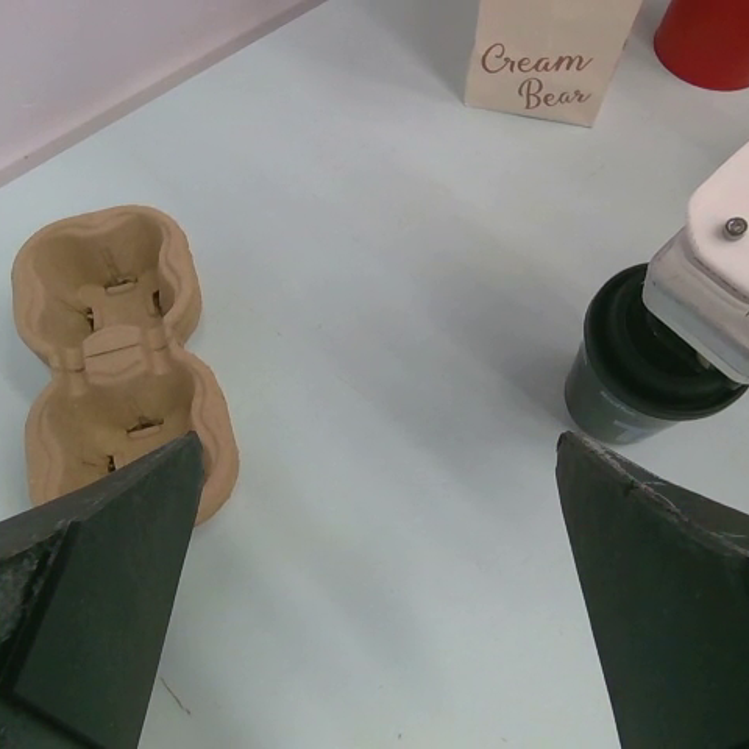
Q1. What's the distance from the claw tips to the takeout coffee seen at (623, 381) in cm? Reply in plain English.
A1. The takeout coffee seen at (623, 381) lies roughly 20.1 cm from the fingertips.

